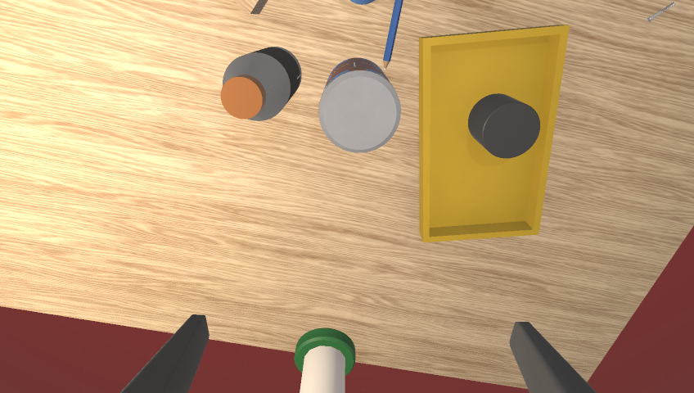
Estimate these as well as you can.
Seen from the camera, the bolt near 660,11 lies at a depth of 37.3 cm.
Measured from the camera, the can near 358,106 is 29.6 cm away.
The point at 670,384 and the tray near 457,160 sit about 207.0 cm from each other.
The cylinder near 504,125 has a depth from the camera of 37.1 cm.
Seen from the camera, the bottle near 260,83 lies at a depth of 27.7 cm.
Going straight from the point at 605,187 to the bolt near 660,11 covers 19.1 cm.
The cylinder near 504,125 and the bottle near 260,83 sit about 23.8 cm from each other.
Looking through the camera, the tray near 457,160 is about 43.9 cm away.
